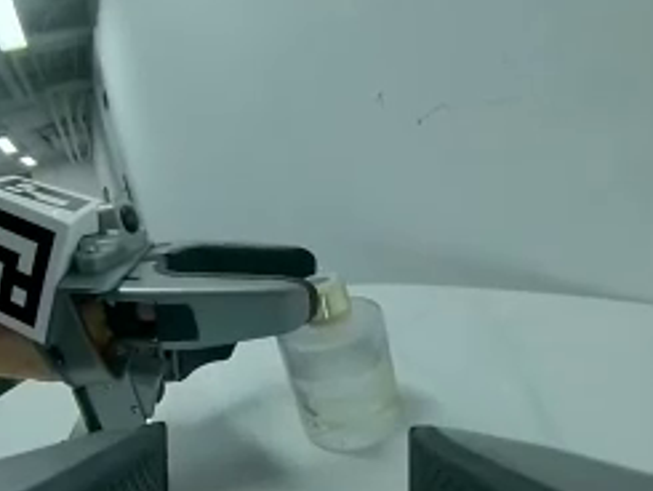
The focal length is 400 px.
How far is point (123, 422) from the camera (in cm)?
22.2
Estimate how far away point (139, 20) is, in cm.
154.2
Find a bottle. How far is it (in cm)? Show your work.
Location: (347, 372)
Edges: (289, 375), (389, 355)
Apparent span = sqrt((389 - 289)^2 + (375 - 355)^2) = 102 px
True span: about 6.2 cm
Depth = focal length * true span / apparent span = 400 * 6.2 / 102 = 24.3 cm
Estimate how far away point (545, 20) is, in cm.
27.9
